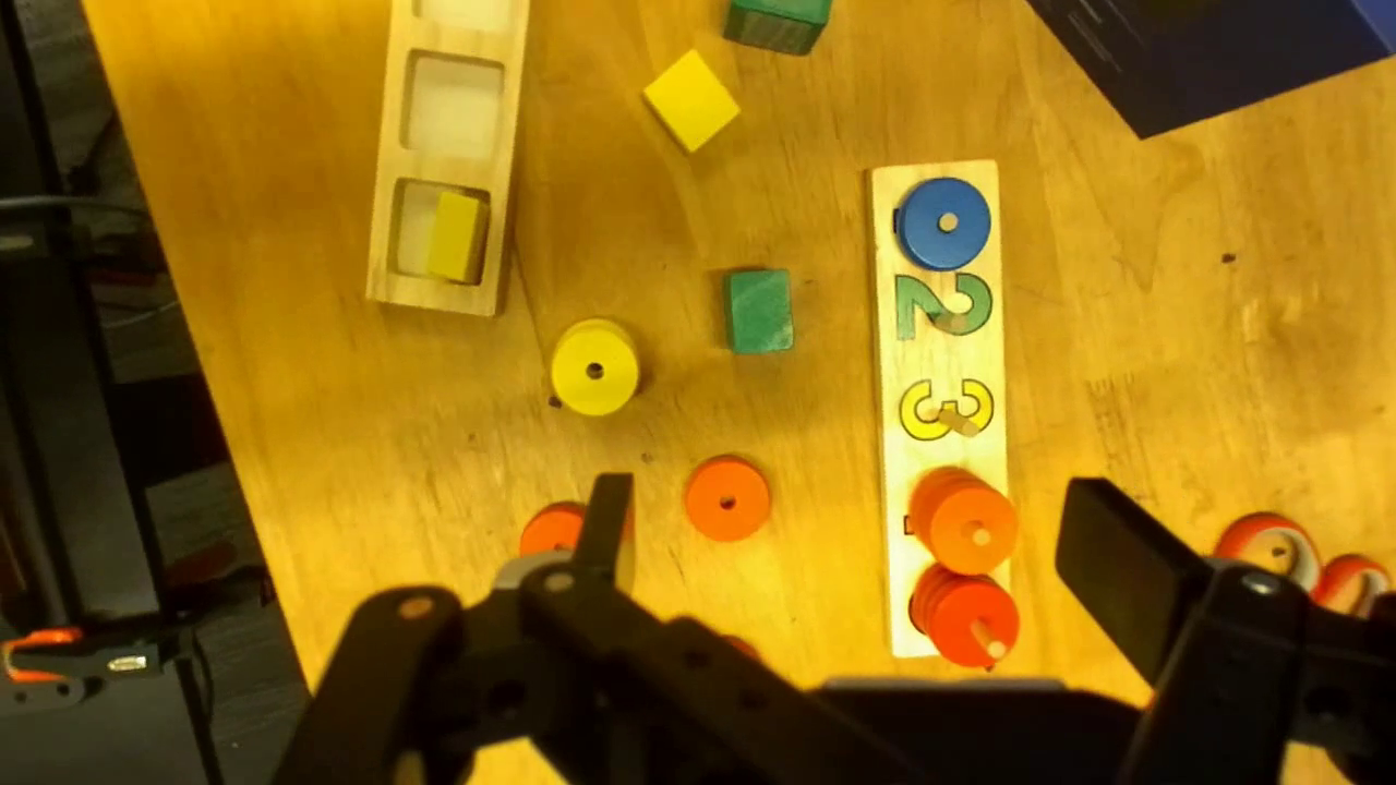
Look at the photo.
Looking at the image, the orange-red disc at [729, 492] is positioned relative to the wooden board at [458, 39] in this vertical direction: down.
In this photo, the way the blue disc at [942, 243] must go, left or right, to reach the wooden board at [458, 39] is left.
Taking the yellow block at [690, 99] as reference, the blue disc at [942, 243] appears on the right side in the photo.
